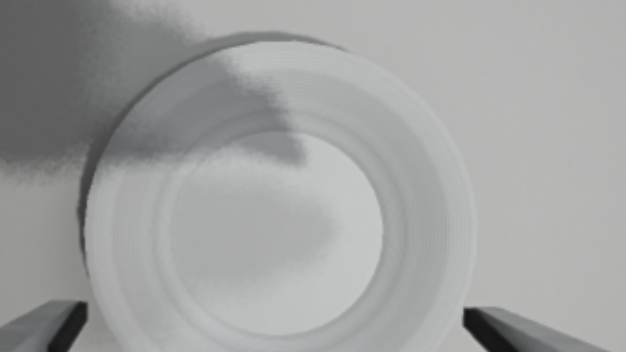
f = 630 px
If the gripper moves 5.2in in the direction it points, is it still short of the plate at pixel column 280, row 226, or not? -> No.
